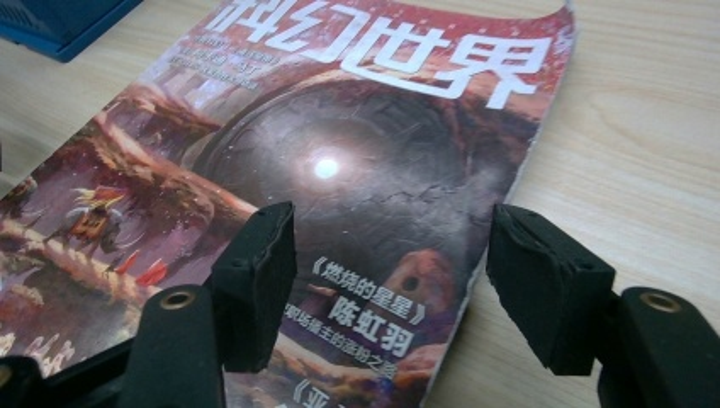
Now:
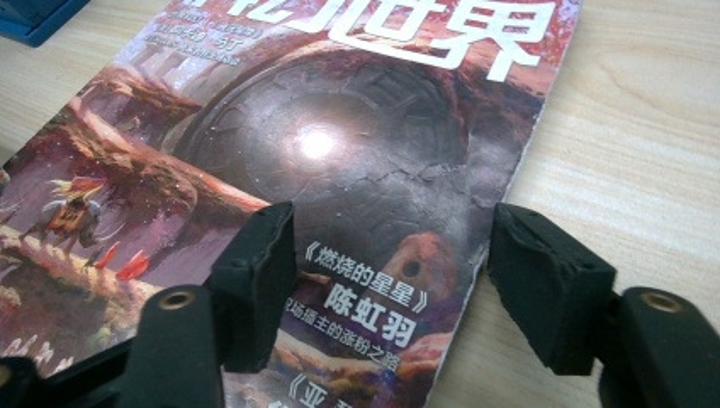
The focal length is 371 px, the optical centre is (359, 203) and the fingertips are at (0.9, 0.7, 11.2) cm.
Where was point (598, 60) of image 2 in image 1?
[589, 99]
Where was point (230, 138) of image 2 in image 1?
[246, 157]
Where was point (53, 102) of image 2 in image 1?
[80, 116]
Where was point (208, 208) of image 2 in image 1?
[223, 221]
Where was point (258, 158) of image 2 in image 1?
[272, 177]
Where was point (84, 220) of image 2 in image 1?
[105, 227]
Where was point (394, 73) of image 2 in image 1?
[400, 103]
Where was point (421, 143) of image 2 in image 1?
[424, 167]
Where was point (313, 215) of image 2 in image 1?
[321, 232]
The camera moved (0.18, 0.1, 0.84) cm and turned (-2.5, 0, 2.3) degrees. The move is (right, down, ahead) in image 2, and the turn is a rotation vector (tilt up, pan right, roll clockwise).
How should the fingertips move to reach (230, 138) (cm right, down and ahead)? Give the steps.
Same point in image 1: (246, 157)
Lens distortion: small, but there's too little parallax to triangulate reliably
Depth: about 12.4 cm
Right of the camera = (x - centre x) * depth / focal length = (230 - 359) * 12.4 / 371 = -4.3 cm
Down from the camera = (y - centre y) * depth / focal length = (138 - 203) * 12.4 / 371 = -2.2 cm
From the fingertips = (right, down, depth) - fingertips = (-4.3, -2.2, 12.4) - (0.9, 0.7, 11.2) = (-5.2, -2.9, 1.2) cm
Is that point where the fingertips would close? no
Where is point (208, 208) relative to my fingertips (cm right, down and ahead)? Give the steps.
Same point in image 1: (223, 221)
Lens distortion: small
With the camera's turn undone = (223, 221) rotated by (2.5, 0, -2.3) degrees = (224, 210)
Parallax in x = 224 - 208 = 16 px
Pixels from centre = 224 - 359 = -135 px
Depth = (focal length * move right - pixels from centre * move ahead) / parallax = (371 * 0.18 - (-135) * 0.84) / 16 = (66.78 - (-113.4)) / 16 = 180.18 / 16 = 11.3 cm
Right of the camera = (x - centre x) * depth / focal length = (208 - 359) * 11.3 / 371 = -4.6 cm
Down from the camera = (y - centre y) * depth / focal length = (208 - 203) * 11.3 / 371 = 0.2 cm
From the fingertips = (right, down, depth) - fingertips = (-4.6, 0.2, 11.3) - (0.9, 0.7, 11.2) = (-5.5, -0.5, 0.1) cm
Is that point where the fingertips would close? no
